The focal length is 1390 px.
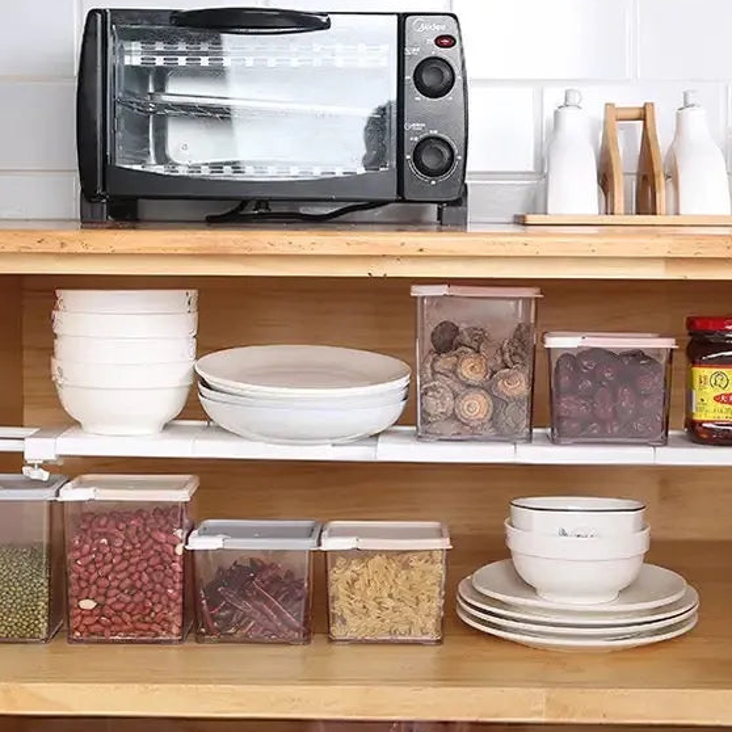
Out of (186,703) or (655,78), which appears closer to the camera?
(186,703)

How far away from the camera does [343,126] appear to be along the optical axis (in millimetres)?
1557

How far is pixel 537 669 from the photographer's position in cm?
139

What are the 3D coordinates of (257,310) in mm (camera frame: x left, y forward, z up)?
(142, 1811, 73)

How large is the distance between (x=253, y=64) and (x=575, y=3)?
0.49 m

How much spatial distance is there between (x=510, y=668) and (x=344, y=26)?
2.37 ft

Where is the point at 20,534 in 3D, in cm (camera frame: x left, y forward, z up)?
(37, 148, -18)

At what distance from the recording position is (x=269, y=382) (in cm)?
154

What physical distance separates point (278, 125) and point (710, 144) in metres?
0.54

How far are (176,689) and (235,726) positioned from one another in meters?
0.56

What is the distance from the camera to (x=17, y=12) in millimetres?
1803

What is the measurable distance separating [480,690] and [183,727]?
674 millimetres

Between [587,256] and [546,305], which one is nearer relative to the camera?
[587,256]

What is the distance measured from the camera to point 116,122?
61.1 inches

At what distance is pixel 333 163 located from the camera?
156 cm

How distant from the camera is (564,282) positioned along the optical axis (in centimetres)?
180

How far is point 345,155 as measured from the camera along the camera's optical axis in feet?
5.11

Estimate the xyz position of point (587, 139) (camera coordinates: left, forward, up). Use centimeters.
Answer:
(-27, 170, 28)

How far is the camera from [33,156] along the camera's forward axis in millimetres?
1815

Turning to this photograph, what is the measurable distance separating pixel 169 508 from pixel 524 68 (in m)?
0.76

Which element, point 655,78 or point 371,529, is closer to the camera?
point 371,529
